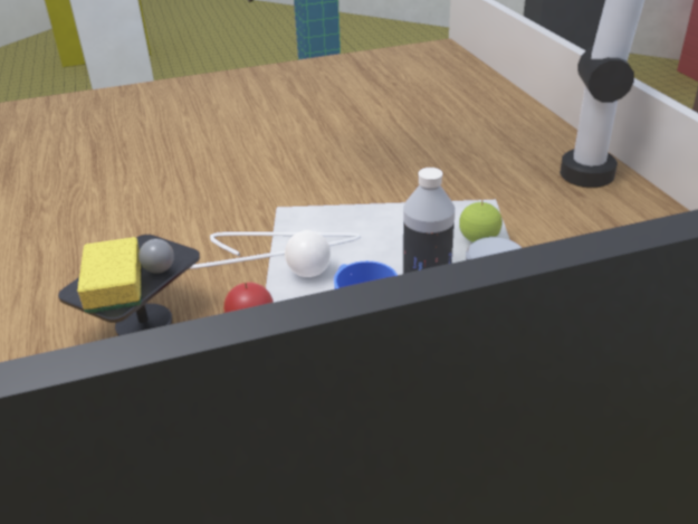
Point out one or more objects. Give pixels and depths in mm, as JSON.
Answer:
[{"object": "ball", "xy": [156, 256], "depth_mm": 886}, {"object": "bottle", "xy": [428, 225], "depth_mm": 934}]

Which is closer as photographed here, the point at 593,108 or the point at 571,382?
the point at 571,382

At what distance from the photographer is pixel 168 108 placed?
156.5 cm

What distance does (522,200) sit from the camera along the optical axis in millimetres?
1198

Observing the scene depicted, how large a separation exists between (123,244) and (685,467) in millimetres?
695

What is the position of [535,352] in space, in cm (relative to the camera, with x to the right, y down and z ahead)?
(8.7, 4.2, 33.4)

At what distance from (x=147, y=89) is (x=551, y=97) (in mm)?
902

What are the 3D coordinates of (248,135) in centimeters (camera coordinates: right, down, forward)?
(-20.2, -25.3, 144.0)

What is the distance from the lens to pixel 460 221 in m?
1.081

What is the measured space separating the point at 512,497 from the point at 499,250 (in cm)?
65.1

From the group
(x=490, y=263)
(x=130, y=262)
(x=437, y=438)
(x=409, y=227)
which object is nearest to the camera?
(x=490, y=263)

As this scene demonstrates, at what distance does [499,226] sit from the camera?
3.510ft

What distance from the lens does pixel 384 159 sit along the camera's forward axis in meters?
1.336

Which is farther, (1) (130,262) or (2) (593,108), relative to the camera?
(2) (593,108)

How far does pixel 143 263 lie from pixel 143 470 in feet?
2.045

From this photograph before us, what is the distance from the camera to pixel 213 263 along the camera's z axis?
1.069 metres

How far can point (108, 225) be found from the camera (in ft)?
3.867

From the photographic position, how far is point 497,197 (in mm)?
1209
